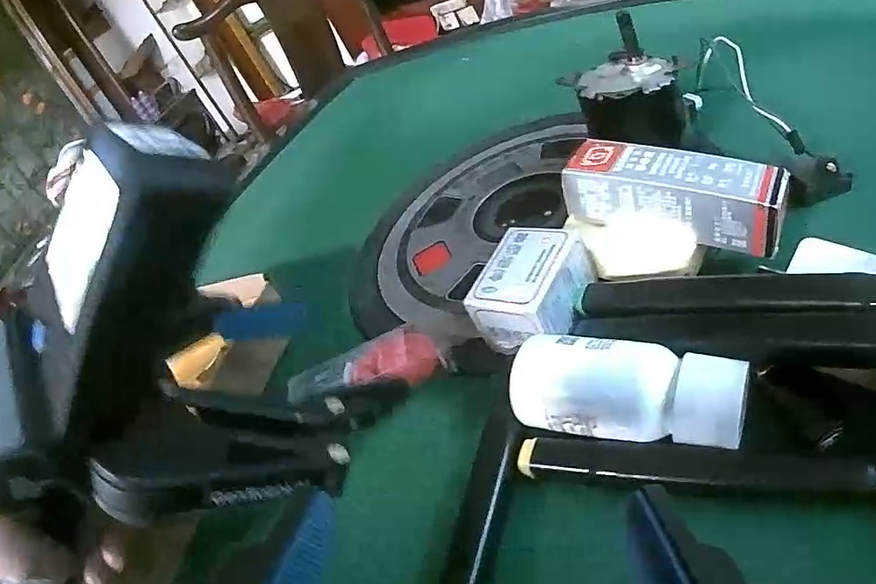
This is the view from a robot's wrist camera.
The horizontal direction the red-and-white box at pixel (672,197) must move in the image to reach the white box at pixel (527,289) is left.
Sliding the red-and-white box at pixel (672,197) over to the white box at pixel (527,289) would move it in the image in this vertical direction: down.
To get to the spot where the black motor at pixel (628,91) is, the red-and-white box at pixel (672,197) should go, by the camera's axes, 0.0 inches left, 2.8 inches up and 1.7 inches forward.
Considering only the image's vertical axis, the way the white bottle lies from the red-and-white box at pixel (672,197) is down.
